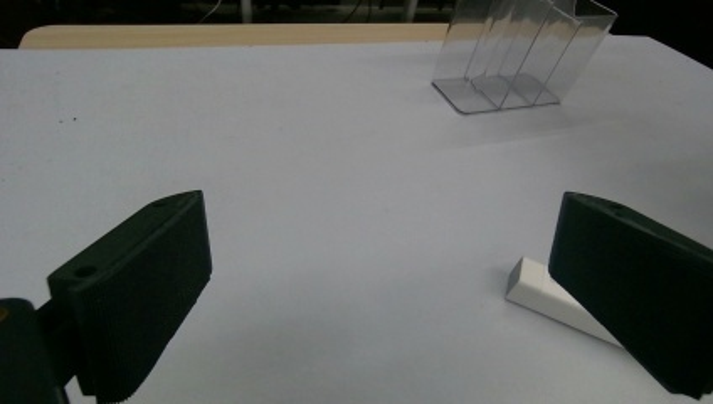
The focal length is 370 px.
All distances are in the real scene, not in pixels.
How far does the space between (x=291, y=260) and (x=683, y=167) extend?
355mm

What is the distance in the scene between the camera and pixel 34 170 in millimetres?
218

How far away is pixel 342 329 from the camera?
7.09 inches

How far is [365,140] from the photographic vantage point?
0.930 ft

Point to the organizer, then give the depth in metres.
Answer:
[520,58], 0.309 metres

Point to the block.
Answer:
(538, 292)

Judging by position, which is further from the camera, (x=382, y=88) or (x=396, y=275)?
(x=382, y=88)

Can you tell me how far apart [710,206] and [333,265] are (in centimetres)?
31.0

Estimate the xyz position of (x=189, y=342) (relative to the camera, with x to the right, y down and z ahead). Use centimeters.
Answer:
(-7.6, 6.4, 16.6)

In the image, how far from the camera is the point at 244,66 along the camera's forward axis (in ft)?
1.08

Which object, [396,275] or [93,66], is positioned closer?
[396,275]

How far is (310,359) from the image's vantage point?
0.17 meters

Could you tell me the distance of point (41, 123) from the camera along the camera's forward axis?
0.25m

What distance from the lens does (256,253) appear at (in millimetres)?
202

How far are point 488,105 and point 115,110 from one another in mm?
311

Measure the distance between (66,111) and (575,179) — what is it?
1.262 feet

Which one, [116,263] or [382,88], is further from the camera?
[382,88]

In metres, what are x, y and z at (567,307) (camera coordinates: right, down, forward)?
(0.109, 0.054, 0.188)

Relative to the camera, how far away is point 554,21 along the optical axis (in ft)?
0.95
